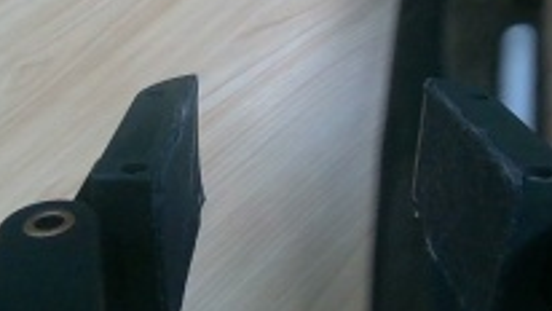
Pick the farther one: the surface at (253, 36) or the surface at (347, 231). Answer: It would be the surface at (253, 36).
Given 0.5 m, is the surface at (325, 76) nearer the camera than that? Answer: yes
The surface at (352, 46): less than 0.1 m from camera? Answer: no
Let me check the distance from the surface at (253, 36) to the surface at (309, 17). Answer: My estimate is 0.027 m.
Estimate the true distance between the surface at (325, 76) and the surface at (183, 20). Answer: My estimate is 0.072 m.
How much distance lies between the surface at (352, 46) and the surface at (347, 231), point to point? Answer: It comes to 0.083 m.
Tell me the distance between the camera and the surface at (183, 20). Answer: Looks like 0.261 m.
